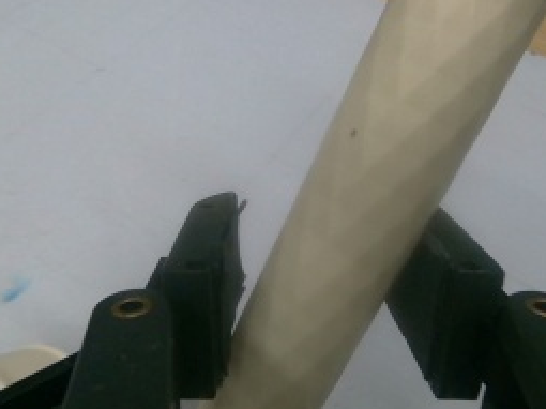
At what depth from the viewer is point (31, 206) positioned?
8.34 inches

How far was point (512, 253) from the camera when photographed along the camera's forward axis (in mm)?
194

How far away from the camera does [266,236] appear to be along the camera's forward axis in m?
0.201

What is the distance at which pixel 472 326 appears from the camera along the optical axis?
2.98 inches

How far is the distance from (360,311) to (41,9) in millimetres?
311

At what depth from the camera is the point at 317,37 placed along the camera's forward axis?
28.2 cm

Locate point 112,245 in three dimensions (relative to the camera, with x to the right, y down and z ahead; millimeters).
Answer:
(-69, 18, 199)

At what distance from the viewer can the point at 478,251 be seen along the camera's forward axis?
80 millimetres

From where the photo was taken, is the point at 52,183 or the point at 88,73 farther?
the point at 88,73

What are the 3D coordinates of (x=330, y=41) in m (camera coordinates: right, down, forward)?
(0.035, -0.097, 0.280)

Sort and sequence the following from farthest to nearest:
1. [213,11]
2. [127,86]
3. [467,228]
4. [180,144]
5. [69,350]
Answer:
[213,11] → [127,86] → [180,144] → [467,228] → [69,350]

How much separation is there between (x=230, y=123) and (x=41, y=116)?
0.100 metres

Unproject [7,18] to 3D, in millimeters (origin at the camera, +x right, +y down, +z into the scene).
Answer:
(-169, -119, 299)

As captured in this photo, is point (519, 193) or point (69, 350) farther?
point (519, 193)

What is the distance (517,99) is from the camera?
0.250 metres

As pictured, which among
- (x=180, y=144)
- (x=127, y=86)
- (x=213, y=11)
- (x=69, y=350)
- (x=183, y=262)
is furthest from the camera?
(x=213, y=11)

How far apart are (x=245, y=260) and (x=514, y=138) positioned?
15.0cm

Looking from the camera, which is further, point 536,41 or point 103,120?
point 536,41

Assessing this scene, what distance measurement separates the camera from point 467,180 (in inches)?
8.56

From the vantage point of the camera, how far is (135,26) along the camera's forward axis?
0.955ft

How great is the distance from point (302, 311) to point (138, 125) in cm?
18.5

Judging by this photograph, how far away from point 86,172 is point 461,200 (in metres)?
0.176

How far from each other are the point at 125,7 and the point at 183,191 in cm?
15.9
